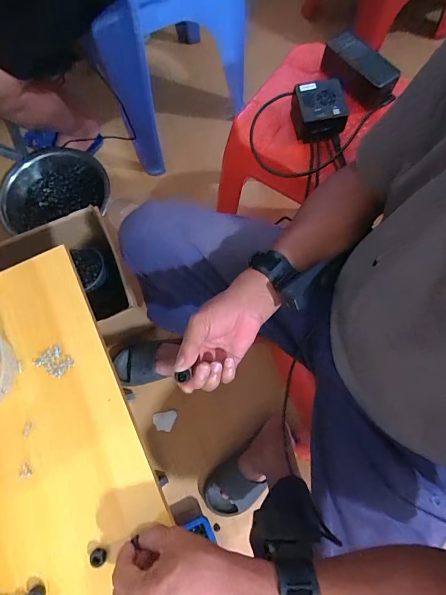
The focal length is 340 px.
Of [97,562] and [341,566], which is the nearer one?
[341,566]

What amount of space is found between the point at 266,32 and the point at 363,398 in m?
1.193

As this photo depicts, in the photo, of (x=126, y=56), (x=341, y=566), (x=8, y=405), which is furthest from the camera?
(x=126, y=56)

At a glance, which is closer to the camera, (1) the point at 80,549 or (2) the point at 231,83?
(1) the point at 80,549

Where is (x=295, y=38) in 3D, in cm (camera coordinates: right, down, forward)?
(24.9, -89.5, 115.4)

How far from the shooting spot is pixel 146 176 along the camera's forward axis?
1.055 metres

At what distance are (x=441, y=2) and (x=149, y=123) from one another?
0.912 m

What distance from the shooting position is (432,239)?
0.270 m

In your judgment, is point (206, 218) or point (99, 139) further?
point (99, 139)

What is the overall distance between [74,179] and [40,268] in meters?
0.629

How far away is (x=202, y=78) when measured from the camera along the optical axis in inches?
44.53

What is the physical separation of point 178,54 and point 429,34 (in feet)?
2.557

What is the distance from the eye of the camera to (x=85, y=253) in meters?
0.877

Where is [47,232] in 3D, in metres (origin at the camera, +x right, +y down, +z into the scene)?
(-0.420, -0.155, 0.799)

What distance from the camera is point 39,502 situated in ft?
1.300

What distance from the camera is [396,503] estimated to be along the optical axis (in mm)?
431

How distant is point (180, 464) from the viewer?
2.749 ft

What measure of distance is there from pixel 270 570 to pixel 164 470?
0.589 meters

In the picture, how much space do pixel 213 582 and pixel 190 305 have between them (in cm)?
36.2

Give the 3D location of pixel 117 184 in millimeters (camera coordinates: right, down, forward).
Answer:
(-322, -345, 1021)

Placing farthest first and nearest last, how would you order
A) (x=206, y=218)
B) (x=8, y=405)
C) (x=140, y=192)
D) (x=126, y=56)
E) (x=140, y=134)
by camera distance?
(x=140, y=192), (x=140, y=134), (x=126, y=56), (x=206, y=218), (x=8, y=405)

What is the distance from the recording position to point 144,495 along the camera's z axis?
392mm

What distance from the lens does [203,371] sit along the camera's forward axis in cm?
38.0
